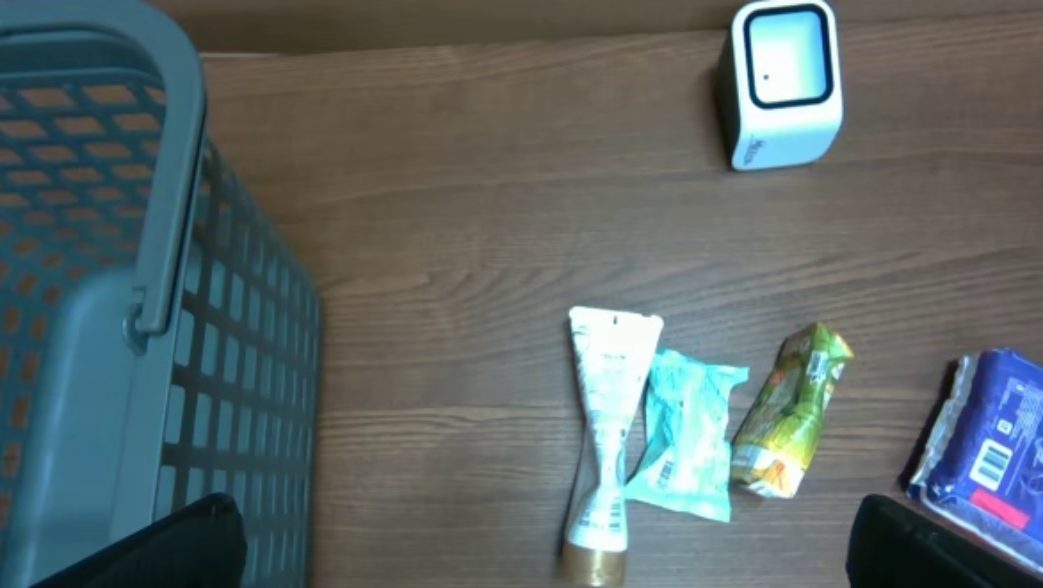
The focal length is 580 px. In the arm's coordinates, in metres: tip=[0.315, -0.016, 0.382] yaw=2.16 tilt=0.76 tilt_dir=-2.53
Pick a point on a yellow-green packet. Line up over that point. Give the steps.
Yellow-green packet: pixel (776, 437)
Going straight down, the gripper lands at: (542, 506)
Gap right in the picture: about 0.173 m
Gap up in the picture: about 0.049 m
Picture right, in the arm's axes = (cos(yaw), sin(yaw)) = (cos(2.16), sin(2.16)) = (-0.556, 0.831)
Picture up, in the arm's axes = (-sin(yaw), cos(yaw)) = (-0.831, -0.556)
Move = gap right * picture right + gap up * picture up = 0.173 * (-0.556, 0.831) + 0.049 * (-0.831, -0.556) = (-0.137, 0.117) m
Goal = tip + move = (0.315, -0.016) + (-0.137, 0.117) = (0.178, 0.101) m
Distance to move = sqrt((-0.137)^2 + 0.117^2) = 0.180 m
Already lined up (within 0.02 m)? 0.180 >= 0.02, so no
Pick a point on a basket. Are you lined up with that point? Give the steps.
Basket: pixel (145, 310)
Going straight down, the gripper lands at: (542, 506)
Gap right in the picture: about -0.157 m
Gap up in the picture: about 0.073 m
Picture right, in the arm's axes = (cos(yaw), sin(yaw)) = (cos(2.16), sin(2.16)) = (-0.556, 0.831)
Picture up, in the arm's axes = (-sin(yaw), cos(yaw)) = (-0.831, -0.556)
Move = gap right * picture right + gap up * picture up = -0.157 * (-0.556, 0.831) + 0.073 * (-0.831, -0.556) = (0.027, -0.171) m
Goal = tip + move = (0.315, -0.016) + (0.027, -0.171) = (0.342, -0.187) m
Distance to move = sqrt(0.027^2 + (-0.171)^2) = 0.173 m
Lined up (within 0.02 m)? 0.173 >= 0.02, so no
